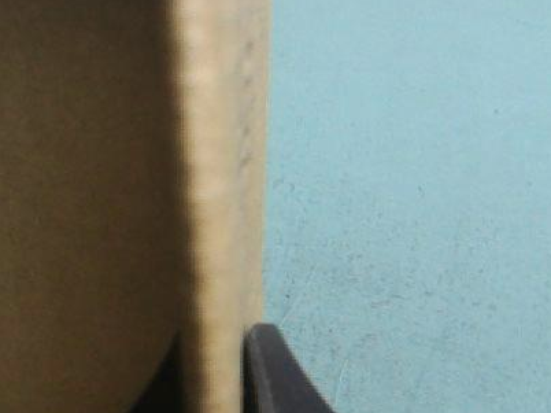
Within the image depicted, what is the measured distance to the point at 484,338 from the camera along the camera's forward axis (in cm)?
42.0

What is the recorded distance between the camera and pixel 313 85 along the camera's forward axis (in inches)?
18.58

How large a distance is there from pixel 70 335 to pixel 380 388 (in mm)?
257

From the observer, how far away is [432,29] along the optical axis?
20.18 inches

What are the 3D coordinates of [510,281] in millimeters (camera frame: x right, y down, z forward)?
(145, 47, 440)

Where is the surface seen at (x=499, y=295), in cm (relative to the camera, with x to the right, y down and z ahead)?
(13.7, 5.5, 43.5)

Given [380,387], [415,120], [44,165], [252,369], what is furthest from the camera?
[415,120]

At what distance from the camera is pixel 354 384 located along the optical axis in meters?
0.393

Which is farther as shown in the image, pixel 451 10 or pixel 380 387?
pixel 451 10

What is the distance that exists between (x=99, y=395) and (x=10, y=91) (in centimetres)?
8.4

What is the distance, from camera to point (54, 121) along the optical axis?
0.158 meters

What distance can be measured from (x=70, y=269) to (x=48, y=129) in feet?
0.119

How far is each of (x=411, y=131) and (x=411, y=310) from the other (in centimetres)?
12.7

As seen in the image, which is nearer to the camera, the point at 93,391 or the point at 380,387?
the point at 93,391

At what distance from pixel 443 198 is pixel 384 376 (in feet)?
0.415

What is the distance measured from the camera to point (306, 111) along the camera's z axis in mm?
462

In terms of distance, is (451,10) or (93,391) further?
(451,10)

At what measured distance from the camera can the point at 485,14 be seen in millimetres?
528

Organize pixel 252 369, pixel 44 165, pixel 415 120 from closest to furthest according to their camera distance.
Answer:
pixel 252 369, pixel 44 165, pixel 415 120

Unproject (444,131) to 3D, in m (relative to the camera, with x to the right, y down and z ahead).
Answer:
(0.115, -0.052, 0.477)

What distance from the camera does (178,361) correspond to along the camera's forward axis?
10.2cm

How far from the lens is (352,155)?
0.455 m

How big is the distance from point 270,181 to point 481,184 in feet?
0.467
